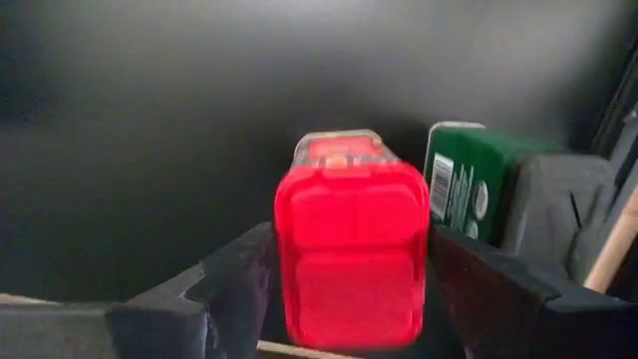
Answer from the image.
Operator: alignment move for the dark green box located at (469,189)? Tell me briefly.
Robot: Roughly 1.8 inches right and 0.3 inches up.
Operator: Relative to my fingertips, how far to the side is the red paprika tin located at (351,253)? Tell me briefly.
Robot: Maybe 0.1 inches left.
Operator: How far forward, along the gripper's axis, is the dark green box located at (469,189) from the tips of the jaws? Tell me briefly.
Robot: Around 0.9 inches forward.
